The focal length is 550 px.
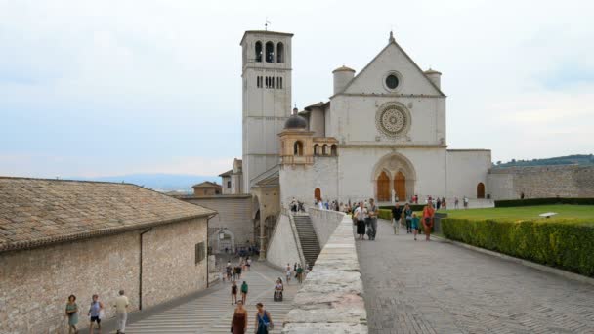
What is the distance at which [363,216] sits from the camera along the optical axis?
22.3 metres

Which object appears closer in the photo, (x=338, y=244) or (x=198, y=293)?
(x=338, y=244)

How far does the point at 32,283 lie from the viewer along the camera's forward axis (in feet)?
45.6

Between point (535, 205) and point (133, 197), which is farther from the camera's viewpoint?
point (535, 205)

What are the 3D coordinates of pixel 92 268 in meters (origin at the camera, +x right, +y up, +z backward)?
(-6.36, -3.14, -17.00)

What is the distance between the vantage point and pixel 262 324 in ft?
36.0

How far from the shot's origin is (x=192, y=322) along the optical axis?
18.5 metres

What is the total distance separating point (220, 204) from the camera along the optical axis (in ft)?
181

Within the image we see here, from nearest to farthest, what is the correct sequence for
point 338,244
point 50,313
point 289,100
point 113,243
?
point 338,244, point 50,313, point 113,243, point 289,100

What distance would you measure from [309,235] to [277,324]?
18596 mm

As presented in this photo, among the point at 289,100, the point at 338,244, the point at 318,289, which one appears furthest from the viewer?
the point at 289,100

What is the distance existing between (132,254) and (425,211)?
11743mm

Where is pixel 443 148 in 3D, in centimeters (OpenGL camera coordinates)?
(1350, 167, -5059)

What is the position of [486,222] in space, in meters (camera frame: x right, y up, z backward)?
(6.19, -1.81, -17.92)

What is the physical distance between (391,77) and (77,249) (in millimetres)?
38117

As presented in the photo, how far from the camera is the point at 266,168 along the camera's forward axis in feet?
204

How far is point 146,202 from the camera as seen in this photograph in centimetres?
2469

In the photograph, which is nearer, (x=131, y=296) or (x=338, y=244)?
(x=338, y=244)

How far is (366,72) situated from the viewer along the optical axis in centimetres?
4884

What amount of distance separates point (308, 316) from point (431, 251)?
44.0ft

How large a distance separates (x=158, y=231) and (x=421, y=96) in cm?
3362

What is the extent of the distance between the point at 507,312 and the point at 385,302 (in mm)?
1879

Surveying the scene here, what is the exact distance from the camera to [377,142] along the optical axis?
161ft
